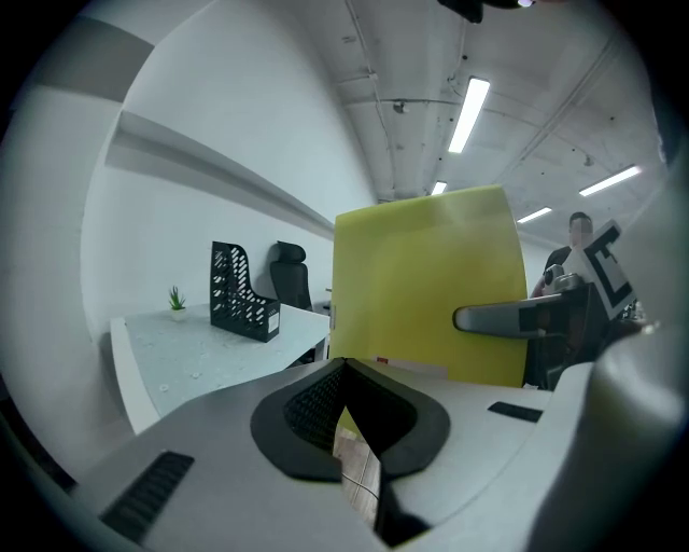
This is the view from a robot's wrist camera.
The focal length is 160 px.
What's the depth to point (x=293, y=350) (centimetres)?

47.4 centimetres.

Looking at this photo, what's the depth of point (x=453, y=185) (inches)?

Roughly 124.6 inches from the viewpoint.

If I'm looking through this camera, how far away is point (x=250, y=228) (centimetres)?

96.3 centimetres from the camera.

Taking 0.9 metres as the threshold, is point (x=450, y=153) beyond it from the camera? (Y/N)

Y

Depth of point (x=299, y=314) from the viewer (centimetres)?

Maybe 81.4 centimetres.

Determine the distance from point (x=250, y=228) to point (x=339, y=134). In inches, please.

approx 62.0 inches

